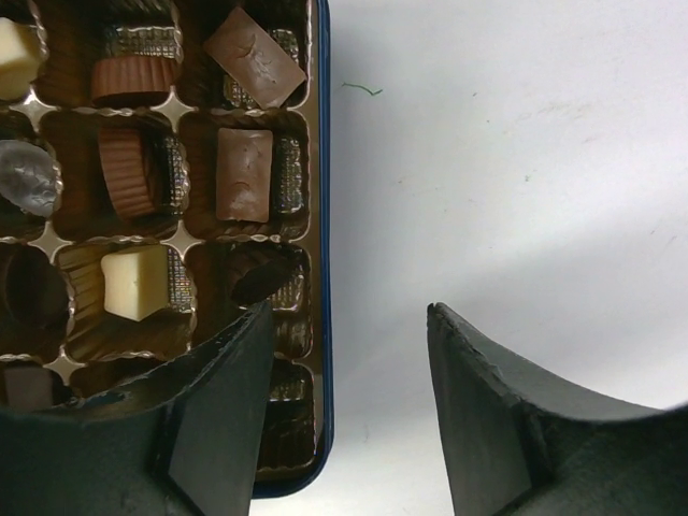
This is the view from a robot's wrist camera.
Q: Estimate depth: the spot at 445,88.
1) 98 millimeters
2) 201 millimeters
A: 2)
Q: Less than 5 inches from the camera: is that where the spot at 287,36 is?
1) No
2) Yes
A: 1)
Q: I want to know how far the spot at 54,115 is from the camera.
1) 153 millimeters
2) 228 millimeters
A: 1)
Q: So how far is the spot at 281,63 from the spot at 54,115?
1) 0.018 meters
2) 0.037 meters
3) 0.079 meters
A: 3)
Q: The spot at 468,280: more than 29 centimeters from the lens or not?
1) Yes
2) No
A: 2)
